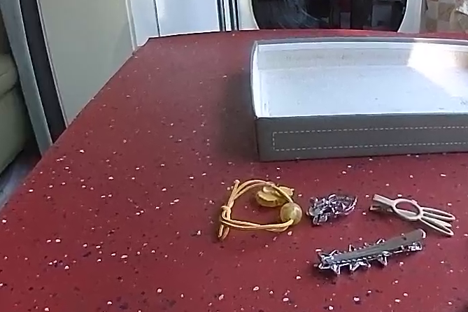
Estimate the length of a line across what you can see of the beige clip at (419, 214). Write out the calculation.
Physical size ≈ 5.4 cm
Opposite edges: (372, 198), (452, 225)
Size in the image = √((452 - 372)² + (225 - 198)²) = 84 px
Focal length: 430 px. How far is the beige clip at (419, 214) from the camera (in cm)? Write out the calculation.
Depth = focal length × physical size / size in the image = 430 × 5.4 / 84 = 27.6 cm
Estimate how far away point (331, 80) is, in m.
0.45
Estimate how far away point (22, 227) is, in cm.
27.3
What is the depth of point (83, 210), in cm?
28.9
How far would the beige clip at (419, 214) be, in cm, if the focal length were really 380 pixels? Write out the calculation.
Depth = focal length × physical size / size in the image = 380 × 5.4 / 84 = 24.4 cm
